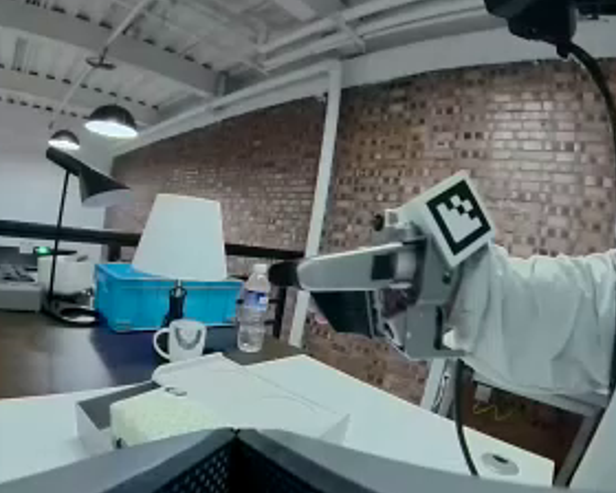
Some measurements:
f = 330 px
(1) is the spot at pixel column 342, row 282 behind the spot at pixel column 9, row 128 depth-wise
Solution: no
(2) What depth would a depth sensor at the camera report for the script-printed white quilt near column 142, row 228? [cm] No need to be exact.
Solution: not in view
